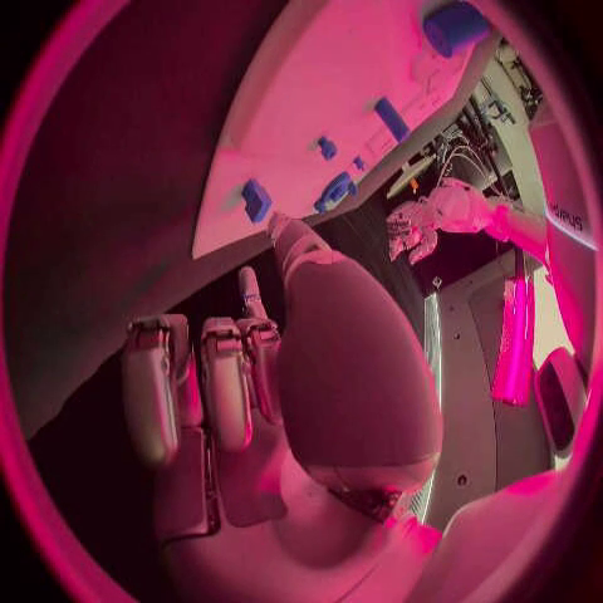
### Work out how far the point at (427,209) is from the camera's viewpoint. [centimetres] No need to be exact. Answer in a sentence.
It's about 31 centimeters away.

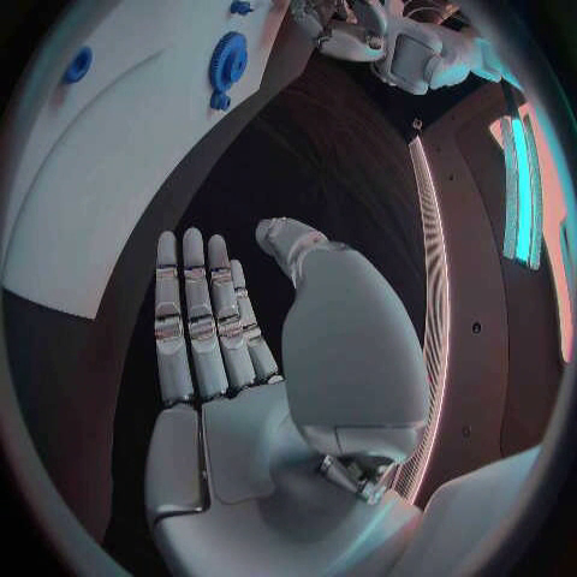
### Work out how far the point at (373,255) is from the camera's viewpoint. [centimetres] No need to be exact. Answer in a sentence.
It's about 93 centimeters away.

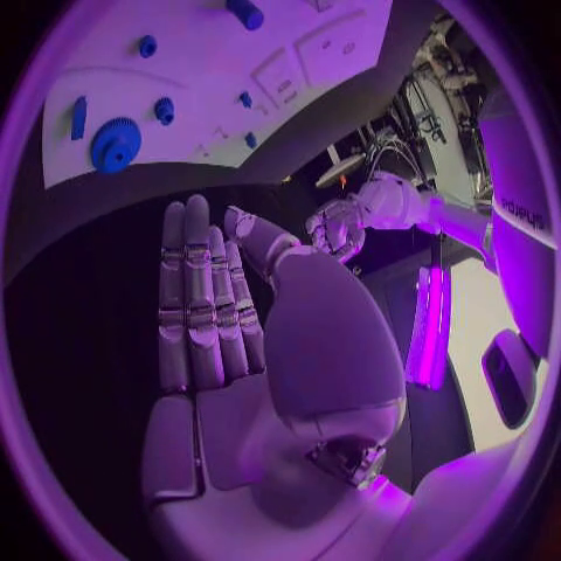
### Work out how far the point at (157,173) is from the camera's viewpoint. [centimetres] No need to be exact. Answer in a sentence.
It's about 19 centimeters away.

